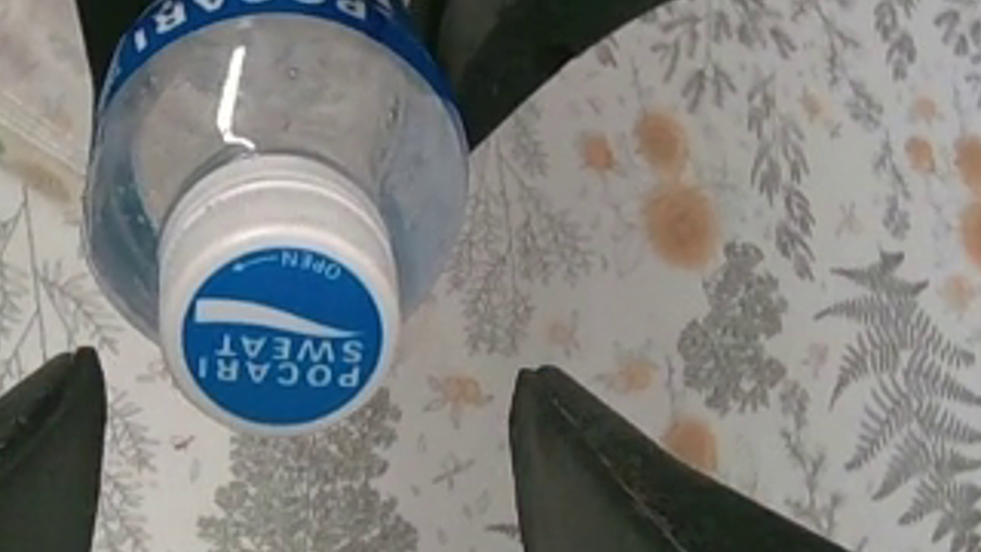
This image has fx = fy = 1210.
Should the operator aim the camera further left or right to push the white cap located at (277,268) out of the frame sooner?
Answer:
right
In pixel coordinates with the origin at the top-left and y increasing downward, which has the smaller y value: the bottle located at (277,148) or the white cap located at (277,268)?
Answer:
the bottle
